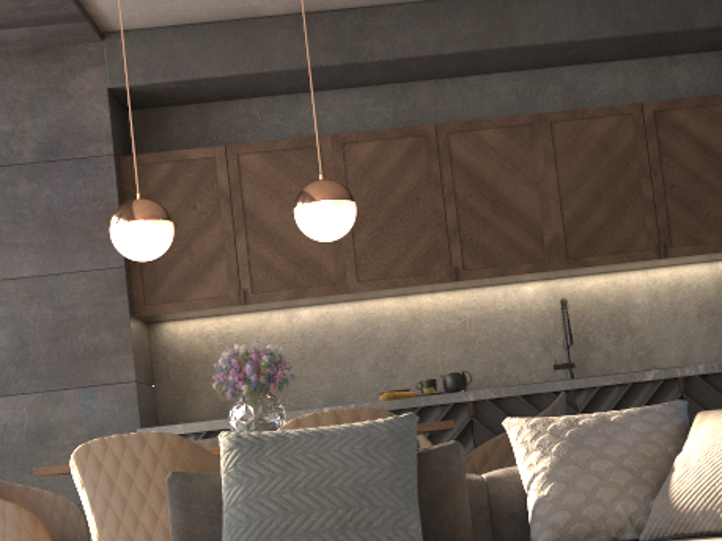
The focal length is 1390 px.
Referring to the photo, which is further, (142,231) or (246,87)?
(246,87)

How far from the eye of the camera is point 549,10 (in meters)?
7.46

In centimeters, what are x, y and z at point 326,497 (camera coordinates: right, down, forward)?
(-8, 56, 342)

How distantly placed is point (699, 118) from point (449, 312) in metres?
1.74

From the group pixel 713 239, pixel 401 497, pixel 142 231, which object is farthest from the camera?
pixel 713 239

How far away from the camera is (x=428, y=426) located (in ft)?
15.9

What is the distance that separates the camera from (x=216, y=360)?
25.5ft

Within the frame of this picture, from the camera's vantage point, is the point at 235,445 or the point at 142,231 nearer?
the point at 235,445

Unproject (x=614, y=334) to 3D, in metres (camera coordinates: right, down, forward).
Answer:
(1.42, 0.36, 7.71)

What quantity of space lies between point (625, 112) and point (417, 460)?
4.31 m

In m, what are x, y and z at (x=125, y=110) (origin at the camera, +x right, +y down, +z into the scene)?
(-1.30, -0.88, 7.93)

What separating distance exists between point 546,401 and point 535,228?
97cm

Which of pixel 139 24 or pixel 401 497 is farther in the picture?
pixel 139 24

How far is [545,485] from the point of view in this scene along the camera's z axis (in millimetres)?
3530

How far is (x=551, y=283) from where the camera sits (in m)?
7.75

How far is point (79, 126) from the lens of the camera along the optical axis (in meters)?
7.47

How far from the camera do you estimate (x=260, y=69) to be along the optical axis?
7474 mm

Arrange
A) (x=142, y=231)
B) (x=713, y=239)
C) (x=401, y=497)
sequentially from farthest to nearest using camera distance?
(x=713, y=239), (x=142, y=231), (x=401, y=497)

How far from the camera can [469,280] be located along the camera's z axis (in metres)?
7.44

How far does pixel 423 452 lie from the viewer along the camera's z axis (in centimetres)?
364

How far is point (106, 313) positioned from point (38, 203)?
68 centimetres

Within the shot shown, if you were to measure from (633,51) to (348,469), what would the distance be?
15.9ft

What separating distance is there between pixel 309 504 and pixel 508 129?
4426 mm
